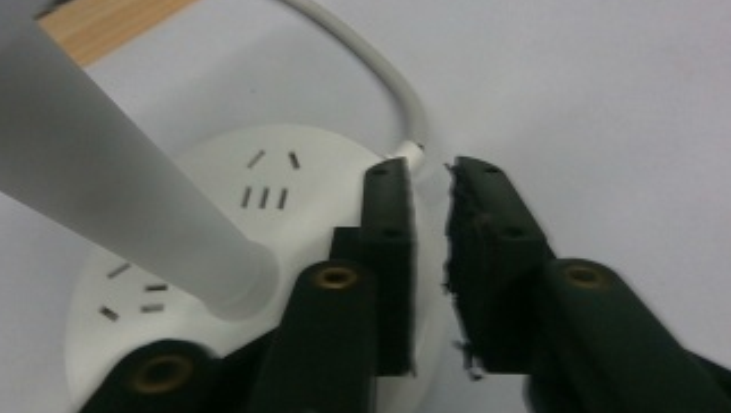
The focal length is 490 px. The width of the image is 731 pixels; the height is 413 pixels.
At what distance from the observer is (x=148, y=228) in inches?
3.99

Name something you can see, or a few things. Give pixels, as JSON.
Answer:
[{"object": "white cord", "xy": [373, 60]}]

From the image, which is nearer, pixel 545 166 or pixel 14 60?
pixel 14 60

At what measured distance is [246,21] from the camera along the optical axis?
24.4 cm

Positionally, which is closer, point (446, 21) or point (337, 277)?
point (337, 277)

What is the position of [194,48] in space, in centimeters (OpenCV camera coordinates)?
(-8.5, -7.8, 24.3)

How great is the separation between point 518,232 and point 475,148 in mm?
111

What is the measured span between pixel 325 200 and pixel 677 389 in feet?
0.38

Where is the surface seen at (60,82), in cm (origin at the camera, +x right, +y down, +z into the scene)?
(-4.6, -1.9, 7.5)

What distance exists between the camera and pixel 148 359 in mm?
63

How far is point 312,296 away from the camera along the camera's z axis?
70 millimetres

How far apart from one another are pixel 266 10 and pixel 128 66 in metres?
0.07

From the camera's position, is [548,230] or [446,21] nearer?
[548,230]

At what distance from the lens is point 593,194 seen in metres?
0.17

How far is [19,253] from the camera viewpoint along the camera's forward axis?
8.28 inches

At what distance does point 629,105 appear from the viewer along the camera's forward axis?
181mm

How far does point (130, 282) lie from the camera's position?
0.512ft

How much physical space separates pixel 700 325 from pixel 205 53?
231 millimetres
